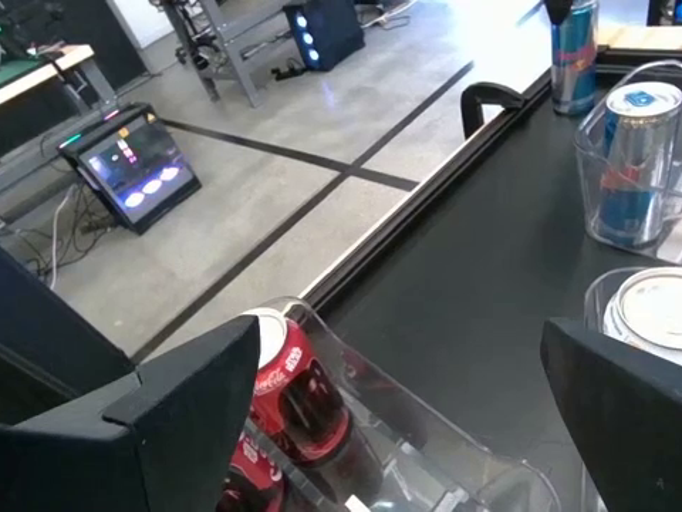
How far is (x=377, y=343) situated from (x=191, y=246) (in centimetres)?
201.1

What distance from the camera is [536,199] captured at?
0.511m

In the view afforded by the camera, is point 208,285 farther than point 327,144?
No

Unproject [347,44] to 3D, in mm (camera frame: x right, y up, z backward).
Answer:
(52, 1579, -3448)

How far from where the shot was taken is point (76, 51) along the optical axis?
2.303 meters

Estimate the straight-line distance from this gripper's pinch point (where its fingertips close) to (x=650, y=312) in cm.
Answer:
20.1

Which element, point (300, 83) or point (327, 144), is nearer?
point (327, 144)

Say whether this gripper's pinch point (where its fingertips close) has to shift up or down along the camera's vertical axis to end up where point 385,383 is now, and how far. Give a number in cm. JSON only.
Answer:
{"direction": "down", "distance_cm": 7.2}

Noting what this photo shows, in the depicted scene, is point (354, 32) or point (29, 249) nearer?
point (29, 249)

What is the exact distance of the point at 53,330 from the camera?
1312mm

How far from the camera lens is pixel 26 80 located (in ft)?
7.413

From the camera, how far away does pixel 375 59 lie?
10.879 ft

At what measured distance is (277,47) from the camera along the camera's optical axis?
3709 mm

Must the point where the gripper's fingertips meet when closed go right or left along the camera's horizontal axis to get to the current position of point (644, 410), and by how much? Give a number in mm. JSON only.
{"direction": "right", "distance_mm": 34}

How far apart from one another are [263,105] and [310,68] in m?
0.544

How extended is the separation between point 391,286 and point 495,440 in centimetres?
19.5

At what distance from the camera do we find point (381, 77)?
9.960ft

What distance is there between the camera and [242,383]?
0.310 ft

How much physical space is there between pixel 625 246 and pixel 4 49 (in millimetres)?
3124

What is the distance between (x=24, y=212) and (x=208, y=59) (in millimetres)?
1884

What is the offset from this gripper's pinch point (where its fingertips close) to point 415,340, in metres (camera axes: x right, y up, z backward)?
(0.056, -0.059, -0.321)

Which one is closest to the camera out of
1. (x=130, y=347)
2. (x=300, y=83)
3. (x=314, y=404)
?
(x=314, y=404)

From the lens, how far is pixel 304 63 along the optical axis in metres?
3.538

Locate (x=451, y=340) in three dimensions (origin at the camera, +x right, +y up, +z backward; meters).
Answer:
(0.101, -0.077, -0.416)

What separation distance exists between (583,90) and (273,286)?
146.2 cm

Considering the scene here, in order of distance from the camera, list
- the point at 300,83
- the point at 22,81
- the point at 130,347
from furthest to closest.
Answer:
the point at 300,83
the point at 22,81
the point at 130,347

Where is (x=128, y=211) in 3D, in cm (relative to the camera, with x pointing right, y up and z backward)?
(-111.3, 23.5, -246.4)
